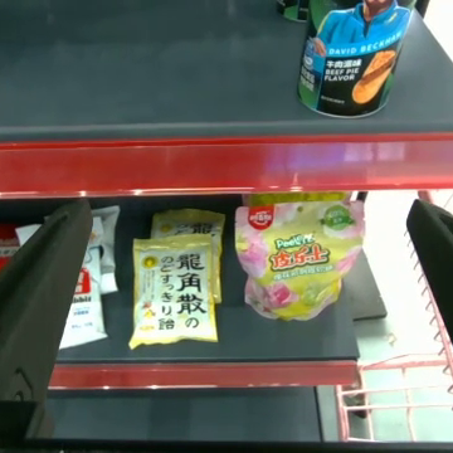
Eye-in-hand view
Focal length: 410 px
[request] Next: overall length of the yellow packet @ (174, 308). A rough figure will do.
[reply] 7 inches
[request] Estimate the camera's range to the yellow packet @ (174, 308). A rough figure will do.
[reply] 27 inches
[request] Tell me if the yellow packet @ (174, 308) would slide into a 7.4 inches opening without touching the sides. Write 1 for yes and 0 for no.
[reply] 1
